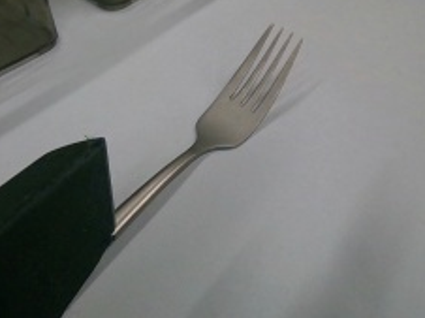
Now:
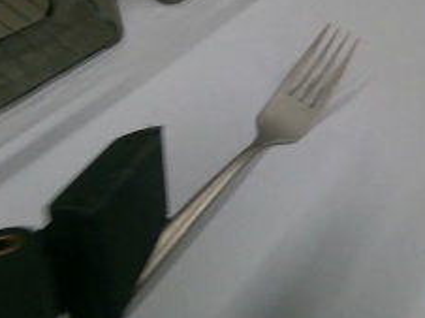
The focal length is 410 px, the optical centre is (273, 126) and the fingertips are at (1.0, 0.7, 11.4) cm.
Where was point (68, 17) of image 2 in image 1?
out of view
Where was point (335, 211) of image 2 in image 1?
[276, 218]
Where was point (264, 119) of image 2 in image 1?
[203, 124]
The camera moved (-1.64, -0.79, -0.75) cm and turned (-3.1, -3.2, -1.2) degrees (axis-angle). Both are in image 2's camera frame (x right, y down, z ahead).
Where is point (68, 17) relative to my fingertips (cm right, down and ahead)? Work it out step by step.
Same point in image 1: out of view, so can't triangulate
Depth by eye: about 17.9 cm
Right of the camera = (x - centre x) * depth / focal length = (68 - 273) * 17.9 / 410 = -8.9 cm
Down from the camera = (y - centre y) * depth / focal length = (17 - 126) * 17.9 / 410 = -4.8 cm
Offset = (right, down, depth) - fingertips = (-8.9, -4.8, 17.9) - (1.0, 0.7, 11.4) = (-9.9, -5.5, 6.5) cm
Is that point where the fingertips would close? no
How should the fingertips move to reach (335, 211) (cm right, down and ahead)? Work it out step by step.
Same point in image 1: (276, 218)
Lens distortion: small
Without the rotation = (276, 218) rotated by (3.1, 3.2, 1.2) degrees = (297, 195)
Disparity in x = 297 - 335 = -38 px
Pixels from centre = 297 - 273 = 24 px
Depth = (focal length * move right - pixels from centre * move ahead) / disparity = (410 * (-1.64) - 24 * (-0.75)) / (-38) = (-672.4 - (-18)) / (-38) = -654.4 / (-38) = 17.2 cm
Right of the camera = (x - centre x) * depth / focal length = (335 - 273) * 17.2 / 410 = 2.6 cm
Down from the camera = (y - centre y) * depth / focal length = (211 - 126) * 17.2 / 410 = 3.6 cm
Offset = (right, down, depth) - fingertips = (2.6, 3.6, 17.2) - (1.0, 0.7, 11.4) = (1.6, 2.9, 5.8) cm
Is that point where the fingertips would close? no
